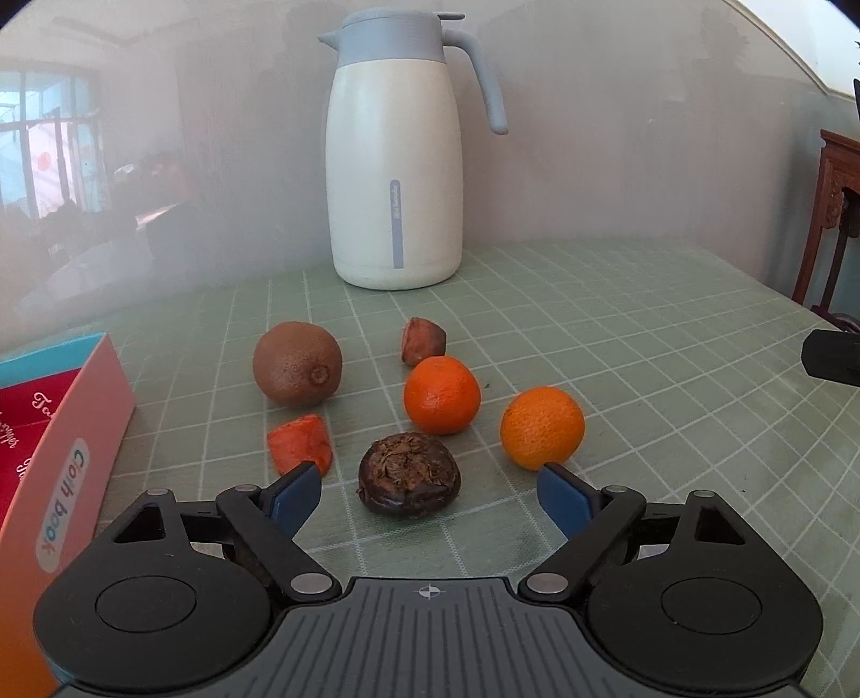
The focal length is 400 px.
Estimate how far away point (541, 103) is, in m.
0.40
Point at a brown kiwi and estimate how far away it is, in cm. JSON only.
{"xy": [296, 364], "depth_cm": 19.6}
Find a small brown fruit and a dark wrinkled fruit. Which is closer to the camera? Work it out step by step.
Small brown fruit: pixel (422, 340), depth ~ 23.7 cm
Dark wrinkled fruit: pixel (407, 473), depth ~ 15.2 cm
Depths: 15.2 < 23.7
Answer: dark wrinkled fruit
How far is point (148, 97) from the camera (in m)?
0.27
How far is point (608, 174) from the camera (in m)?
0.48
